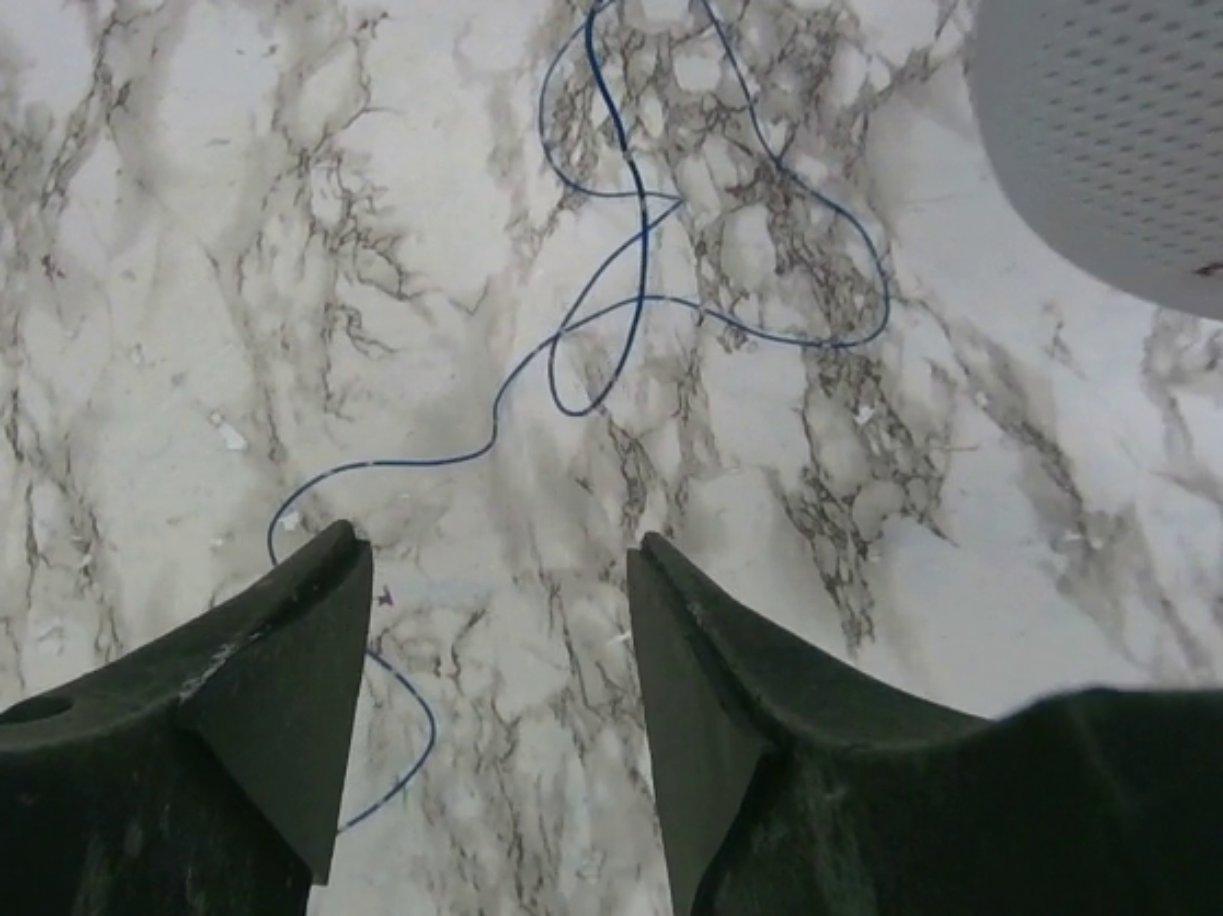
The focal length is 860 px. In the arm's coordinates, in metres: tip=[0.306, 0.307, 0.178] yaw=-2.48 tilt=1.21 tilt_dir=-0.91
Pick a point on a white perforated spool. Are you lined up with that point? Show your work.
White perforated spool: at (1099, 33)
Where the gripper would land if lowered vertically: (512, 650)
Offset right in the picture: about 0.097 m
Offset up in the picture: about 0.072 m
Picture right, in the arm's axes = (cos(yaw), sin(yaw)) = (cos(-2.48), sin(-2.48)) = (-0.789, -0.614)
Picture up, in the arm's axes = (-sin(yaw), cos(yaw)) = (0.614, -0.789)
Move = offset right * picture right + offset up * picture up = 0.097 * (-0.789, -0.614) + 0.072 * (0.614, -0.789) = (-0.032, -0.116) m
Target = tip + move = (0.306, 0.307) + (-0.032, -0.116) = (0.274, 0.191) m
Length of the move = sqrt((-0.032)^2 + (-0.116)^2) = 0.120 m
Lined up (within 0.02 m)? 0.120 >= 0.02, so no
